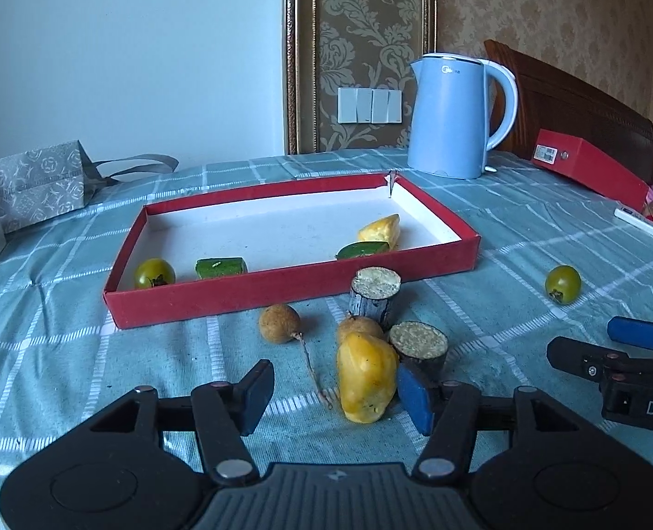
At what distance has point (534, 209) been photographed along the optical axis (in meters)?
0.455

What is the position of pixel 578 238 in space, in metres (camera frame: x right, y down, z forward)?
(0.344, -0.042, 0.382)

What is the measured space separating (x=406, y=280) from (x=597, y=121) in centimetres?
149.4

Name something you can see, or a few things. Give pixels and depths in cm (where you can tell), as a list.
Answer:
- whole tray (294, 296)
- yellow chunk (380, 229): 31.0 cm
- table (41, 346)
- yellow fruit (366, 381): 15.3 cm
- tomato (155, 273): 24.0 cm

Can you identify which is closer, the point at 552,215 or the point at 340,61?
the point at 552,215

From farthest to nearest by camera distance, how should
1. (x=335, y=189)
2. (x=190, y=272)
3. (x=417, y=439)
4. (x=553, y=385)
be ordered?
(x=335, y=189) > (x=190, y=272) > (x=553, y=385) > (x=417, y=439)

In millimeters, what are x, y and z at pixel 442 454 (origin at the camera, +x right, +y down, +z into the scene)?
(24, 39, 61)

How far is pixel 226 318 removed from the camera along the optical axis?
0.243 m

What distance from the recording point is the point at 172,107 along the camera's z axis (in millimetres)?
664

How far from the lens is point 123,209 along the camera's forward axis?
0.455 metres

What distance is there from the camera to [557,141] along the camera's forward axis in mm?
632

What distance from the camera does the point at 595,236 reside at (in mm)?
392

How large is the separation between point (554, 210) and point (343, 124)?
520 millimetres

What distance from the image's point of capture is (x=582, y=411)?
0.519ft

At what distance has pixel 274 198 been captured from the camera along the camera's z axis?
1.320 ft

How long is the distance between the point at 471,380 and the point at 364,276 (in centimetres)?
10.1

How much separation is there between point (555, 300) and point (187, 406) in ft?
0.961

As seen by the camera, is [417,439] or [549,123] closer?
[417,439]
